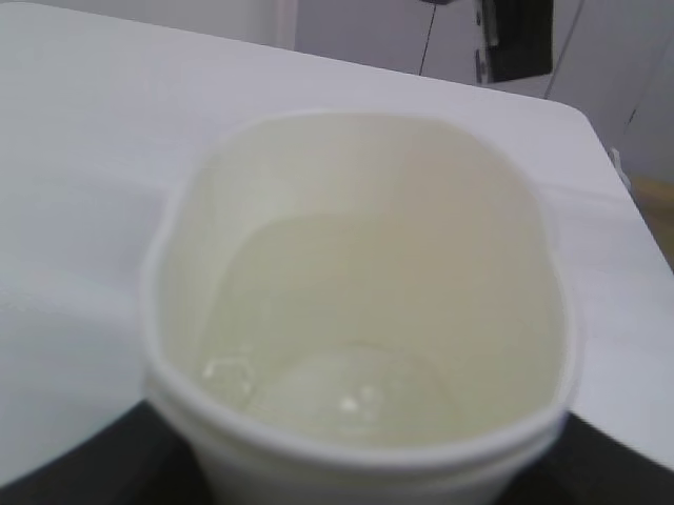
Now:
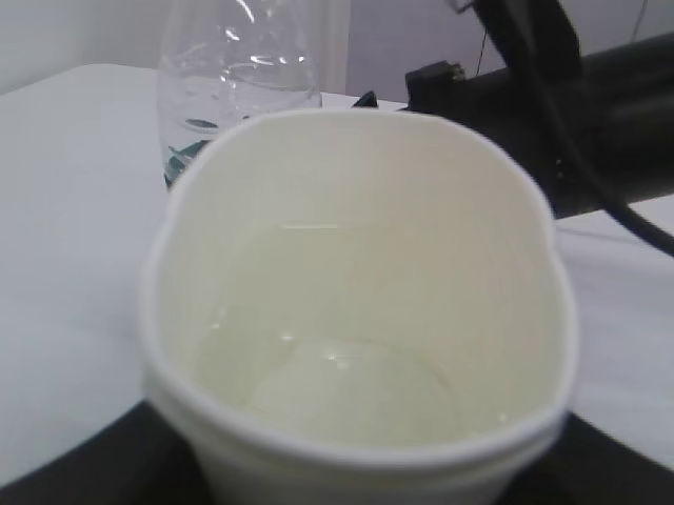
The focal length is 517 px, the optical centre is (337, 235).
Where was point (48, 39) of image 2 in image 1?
out of view
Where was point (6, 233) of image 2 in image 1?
out of view
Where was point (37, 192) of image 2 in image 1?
out of view
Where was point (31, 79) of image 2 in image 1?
out of view
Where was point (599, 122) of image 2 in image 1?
moved
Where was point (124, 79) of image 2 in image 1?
[48, 20]
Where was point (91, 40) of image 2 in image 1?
out of view
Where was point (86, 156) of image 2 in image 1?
[1, 101]
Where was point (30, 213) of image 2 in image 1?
out of view
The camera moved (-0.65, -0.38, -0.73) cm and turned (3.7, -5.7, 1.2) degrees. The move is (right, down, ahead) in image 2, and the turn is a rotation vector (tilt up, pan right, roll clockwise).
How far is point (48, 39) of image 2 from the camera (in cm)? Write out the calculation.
In image 1: out of view, so can't triangulate
Depth ≈ 50.1 cm
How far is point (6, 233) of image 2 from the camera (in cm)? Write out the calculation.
In image 1: out of view, so can't triangulate
Depth ≈ 28.4 cm
